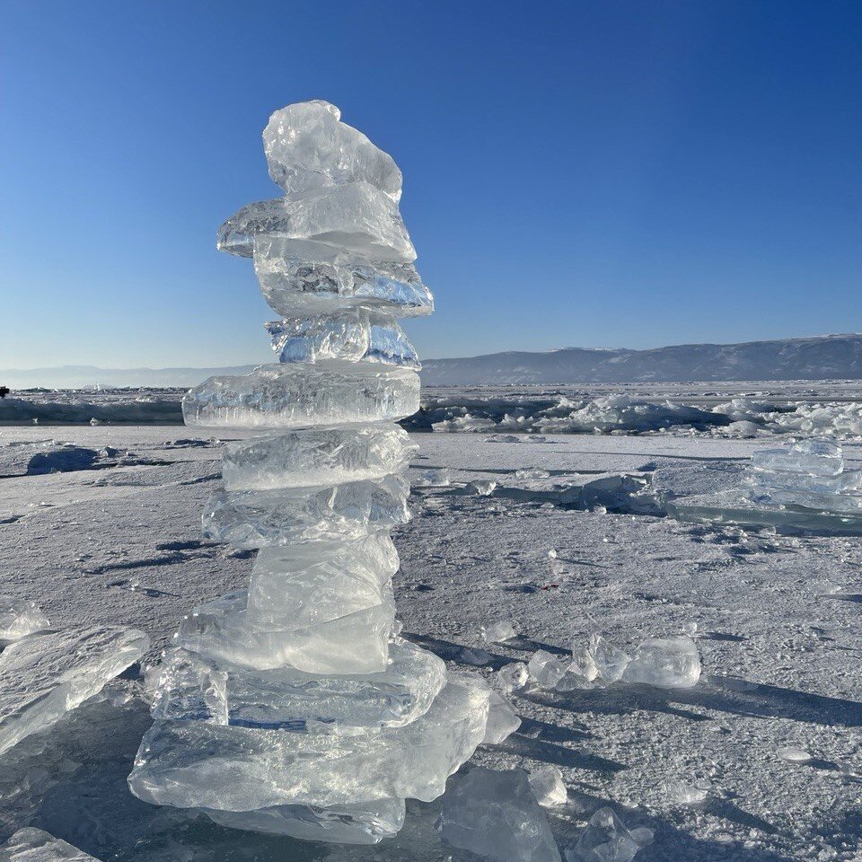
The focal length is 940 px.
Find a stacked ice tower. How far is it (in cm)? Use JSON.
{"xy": [318, 527], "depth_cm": 132.3}
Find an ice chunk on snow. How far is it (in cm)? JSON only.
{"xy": [312, 758], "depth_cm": 120.0}
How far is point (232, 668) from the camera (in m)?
1.286
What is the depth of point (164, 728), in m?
1.255
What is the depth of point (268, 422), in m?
1.329
